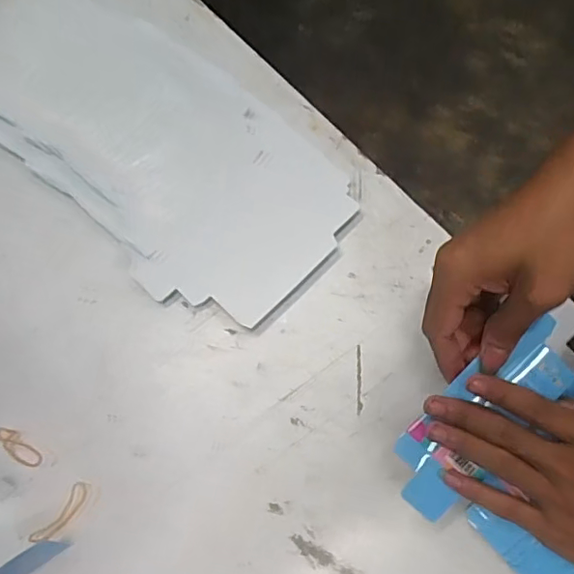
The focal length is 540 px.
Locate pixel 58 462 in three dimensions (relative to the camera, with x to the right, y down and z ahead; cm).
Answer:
(-16.6, 13.0, 40.7)

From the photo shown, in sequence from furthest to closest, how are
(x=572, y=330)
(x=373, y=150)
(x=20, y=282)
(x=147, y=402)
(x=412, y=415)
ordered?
(x=373, y=150), (x=20, y=282), (x=147, y=402), (x=412, y=415), (x=572, y=330)

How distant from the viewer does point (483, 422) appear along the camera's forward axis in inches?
12.40

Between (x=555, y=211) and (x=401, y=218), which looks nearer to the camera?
(x=555, y=211)

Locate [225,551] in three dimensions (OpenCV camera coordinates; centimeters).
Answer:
(-4.2, 18.3, 36.4)

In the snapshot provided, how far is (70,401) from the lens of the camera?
42.9cm

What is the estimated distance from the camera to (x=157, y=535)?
1.232 feet

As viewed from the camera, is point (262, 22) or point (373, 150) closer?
point (373, 150)

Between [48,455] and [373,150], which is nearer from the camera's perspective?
[48,455]

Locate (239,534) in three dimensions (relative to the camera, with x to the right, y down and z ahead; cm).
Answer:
(-3.3, 17.3, 36.6)

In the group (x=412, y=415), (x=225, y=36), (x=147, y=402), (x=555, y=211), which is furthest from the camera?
(x=225, y=36)

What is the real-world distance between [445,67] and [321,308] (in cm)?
109.0

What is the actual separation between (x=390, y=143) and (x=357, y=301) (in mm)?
871

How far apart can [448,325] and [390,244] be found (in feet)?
0.413

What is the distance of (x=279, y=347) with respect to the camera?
0.413 meters

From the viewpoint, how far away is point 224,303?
42.9 cm

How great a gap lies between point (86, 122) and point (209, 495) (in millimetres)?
325

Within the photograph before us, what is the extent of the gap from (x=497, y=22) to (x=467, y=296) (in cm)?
116.9

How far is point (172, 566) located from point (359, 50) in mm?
1248

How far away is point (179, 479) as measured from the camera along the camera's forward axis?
0.389 m

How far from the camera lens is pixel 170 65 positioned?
1.688 ft

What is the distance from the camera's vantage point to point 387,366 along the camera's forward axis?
1.284ft

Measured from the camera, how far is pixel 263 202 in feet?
1.481
